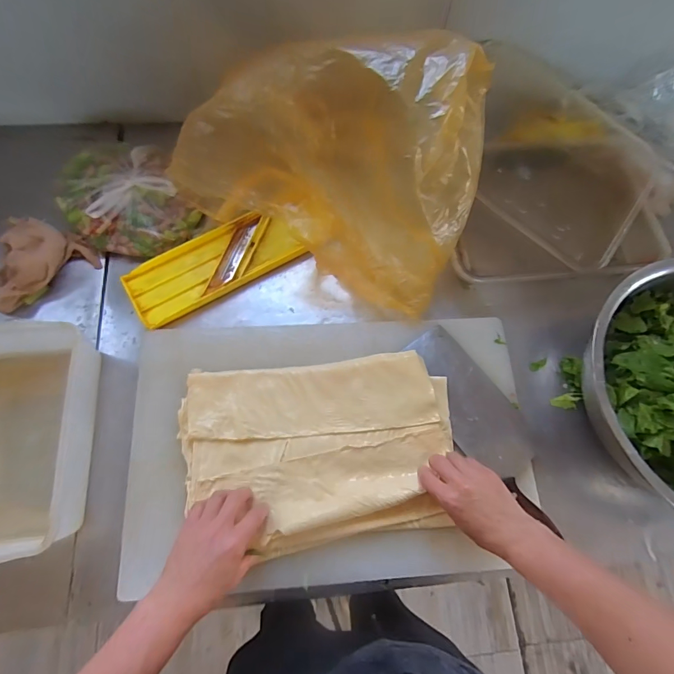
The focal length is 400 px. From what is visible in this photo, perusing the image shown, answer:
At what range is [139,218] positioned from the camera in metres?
0.631

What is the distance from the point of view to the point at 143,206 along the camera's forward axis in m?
0.636

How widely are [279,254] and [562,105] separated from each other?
0.585 metres

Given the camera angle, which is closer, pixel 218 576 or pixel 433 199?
pixel 218 576

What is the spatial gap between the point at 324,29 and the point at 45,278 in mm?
718

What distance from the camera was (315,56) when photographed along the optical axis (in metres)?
0.495

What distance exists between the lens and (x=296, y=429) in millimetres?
547

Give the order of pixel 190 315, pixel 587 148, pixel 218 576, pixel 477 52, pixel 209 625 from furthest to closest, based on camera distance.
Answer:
pixel 209 625 > pixel 587 148 > pixel 190 315 > pixel 477 52 > pixel 218 576

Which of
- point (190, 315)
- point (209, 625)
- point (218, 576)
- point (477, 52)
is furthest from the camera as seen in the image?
point (209, 625)

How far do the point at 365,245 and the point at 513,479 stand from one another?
1.293 ft

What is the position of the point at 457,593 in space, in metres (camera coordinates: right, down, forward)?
(0.354, 0.751, 1.186)

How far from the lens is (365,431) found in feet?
1.792

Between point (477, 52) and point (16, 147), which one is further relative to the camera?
point (16, 147)

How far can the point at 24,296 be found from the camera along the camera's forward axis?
612mm

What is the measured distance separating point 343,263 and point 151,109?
0.459m

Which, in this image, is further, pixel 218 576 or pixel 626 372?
pixel 626 372

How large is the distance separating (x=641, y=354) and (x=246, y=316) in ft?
1.793

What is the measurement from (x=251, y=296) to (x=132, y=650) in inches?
17.36

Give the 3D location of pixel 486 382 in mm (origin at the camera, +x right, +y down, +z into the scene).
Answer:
(222, 67, 598)

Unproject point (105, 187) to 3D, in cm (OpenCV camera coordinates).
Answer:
(-36.1, -23.3, 63.1)

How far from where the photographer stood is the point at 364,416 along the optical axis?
0.548 m

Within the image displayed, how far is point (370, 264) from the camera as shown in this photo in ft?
2.073

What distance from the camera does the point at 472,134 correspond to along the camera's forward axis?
20.71 inches
